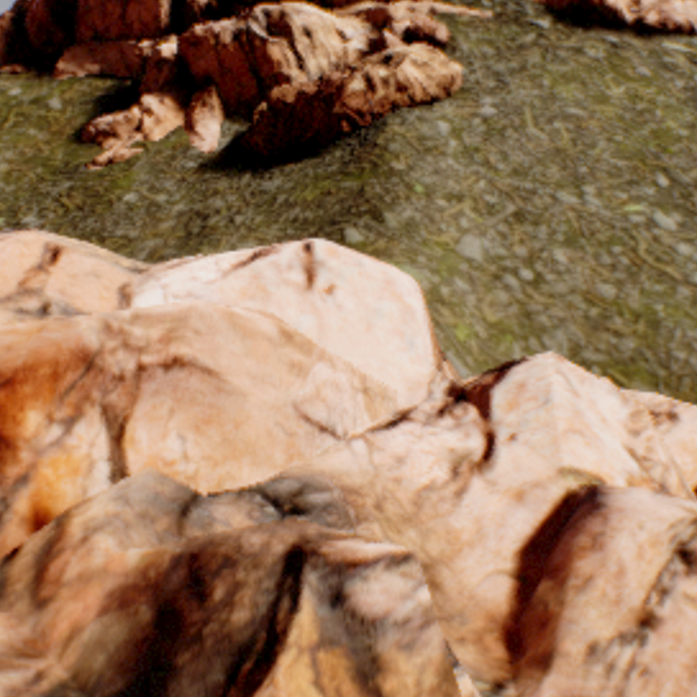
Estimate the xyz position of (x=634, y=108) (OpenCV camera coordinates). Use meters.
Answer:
(14.47, -12.38, 41.58)

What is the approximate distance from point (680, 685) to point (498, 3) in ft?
159

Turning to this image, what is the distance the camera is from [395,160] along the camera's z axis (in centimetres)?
3583

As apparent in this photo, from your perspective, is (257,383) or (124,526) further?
(257,383)

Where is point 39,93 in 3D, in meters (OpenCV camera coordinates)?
(-20.03, -16.56, 50.28)

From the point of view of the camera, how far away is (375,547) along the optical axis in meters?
7.03

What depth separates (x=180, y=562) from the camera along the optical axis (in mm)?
7237

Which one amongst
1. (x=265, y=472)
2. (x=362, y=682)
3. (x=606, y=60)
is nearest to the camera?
(x=362, y=682)

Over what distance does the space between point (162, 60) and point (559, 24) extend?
23859 mm

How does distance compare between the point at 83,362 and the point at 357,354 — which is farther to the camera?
the point at 357,354

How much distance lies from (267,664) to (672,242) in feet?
103

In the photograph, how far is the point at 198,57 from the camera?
45.9m

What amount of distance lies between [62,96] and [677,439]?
4382 centimetres

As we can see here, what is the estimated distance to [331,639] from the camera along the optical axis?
21.3ft

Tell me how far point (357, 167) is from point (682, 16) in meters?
25.7

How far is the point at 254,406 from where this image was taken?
10490mm

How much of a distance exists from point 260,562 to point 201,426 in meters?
3.13

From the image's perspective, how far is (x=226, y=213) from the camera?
115ft

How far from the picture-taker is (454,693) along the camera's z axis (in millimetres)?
6276

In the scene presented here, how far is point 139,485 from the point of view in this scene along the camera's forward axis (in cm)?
888

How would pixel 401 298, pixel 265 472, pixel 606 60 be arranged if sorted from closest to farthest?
pixel 265 472, pixel 401 298, pixel 606 60

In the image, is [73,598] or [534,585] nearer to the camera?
[73,598]

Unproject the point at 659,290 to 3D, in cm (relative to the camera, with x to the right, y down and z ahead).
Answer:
(1162, -235, 3160)
